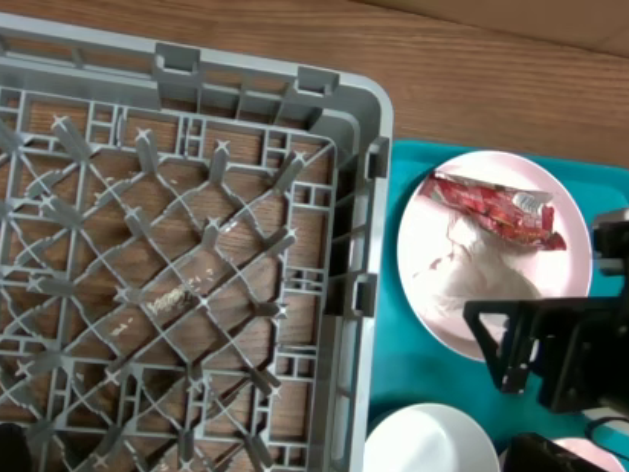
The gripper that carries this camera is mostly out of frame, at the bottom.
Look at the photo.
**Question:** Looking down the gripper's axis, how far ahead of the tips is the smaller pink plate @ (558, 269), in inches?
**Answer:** Something like 13.4 inches.

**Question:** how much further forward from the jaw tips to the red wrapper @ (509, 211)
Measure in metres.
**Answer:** Around 0.343 metres forward.

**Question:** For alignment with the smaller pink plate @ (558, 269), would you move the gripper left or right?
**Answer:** That's right.

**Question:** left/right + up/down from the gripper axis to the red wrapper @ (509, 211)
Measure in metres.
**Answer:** It's 0.210 metres right and 0.067 metres down.

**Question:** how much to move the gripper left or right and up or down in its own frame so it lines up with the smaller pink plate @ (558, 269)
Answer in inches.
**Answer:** Shift 10.4 inches right and 4.8 inches down.

